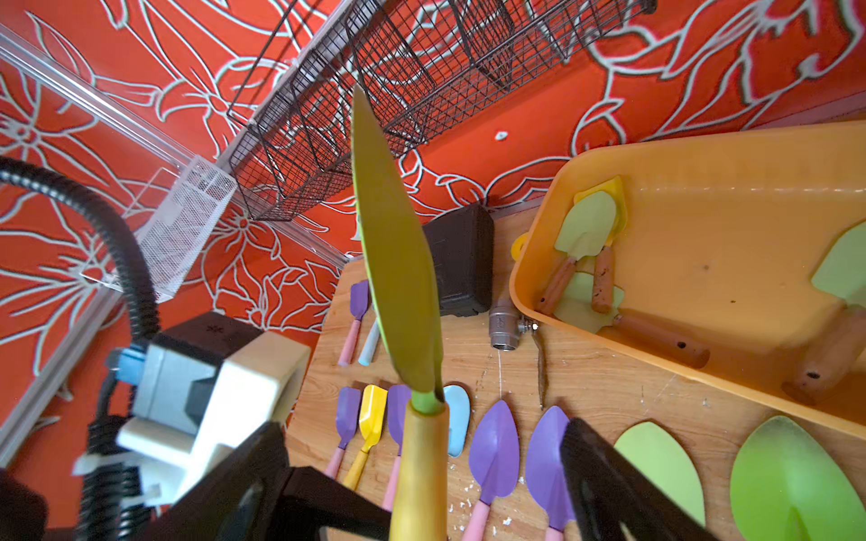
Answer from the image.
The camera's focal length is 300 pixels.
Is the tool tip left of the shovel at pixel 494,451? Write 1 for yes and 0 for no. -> 1
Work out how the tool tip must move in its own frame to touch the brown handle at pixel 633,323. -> Move the gripper 0.237 meters to the right, 0.124 meters down and 0.221 meters forward.
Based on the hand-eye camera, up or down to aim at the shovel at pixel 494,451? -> Down, in the camera frame.
